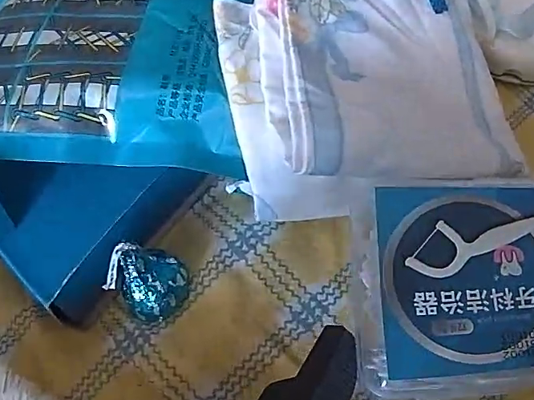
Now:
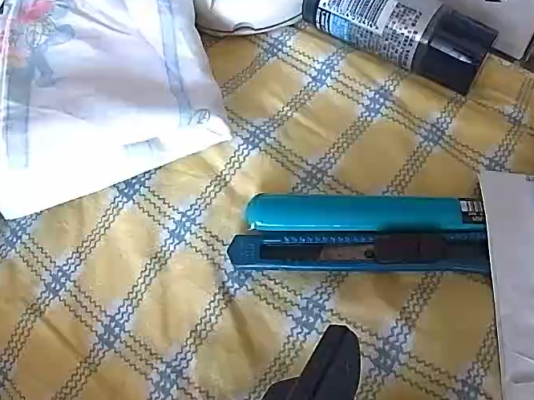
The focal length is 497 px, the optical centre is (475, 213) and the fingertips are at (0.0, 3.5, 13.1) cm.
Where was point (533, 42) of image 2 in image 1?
out of view
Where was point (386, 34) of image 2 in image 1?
out of view
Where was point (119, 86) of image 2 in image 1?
[425, 106]
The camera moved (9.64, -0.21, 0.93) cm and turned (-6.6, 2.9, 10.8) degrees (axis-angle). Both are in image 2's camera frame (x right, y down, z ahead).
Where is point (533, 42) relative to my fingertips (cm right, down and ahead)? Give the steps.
Match in image 1: out of view, so can't triangulate
Depth ≈ 24.2 cm
Right of the camera ≈ 3.0 cm
Down from the camera ≈ -8.7 cm
From the fingertips = (right, down, depth) - fingertips = (3.0, -8.7, 24.2) - (0.0, 3.5, 13.1) = (3.0, -12.2, 11.1) cm
Between the fingers? no
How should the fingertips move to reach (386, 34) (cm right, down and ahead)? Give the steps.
Match in image 1: out of view, so can't triangulate
Depth ≈ 20.6 cm
Right of the camera ≈ -3.9 cm
Down from the camera ≈ -7.8 cm
From the fingertips = (right, down, depth) - fingertips = (-3.9, -7.8, 20.6) - (0.0, 3.5, 13.1) = (-3.9, -11.3, 7.5) cm
Between the fingers? no
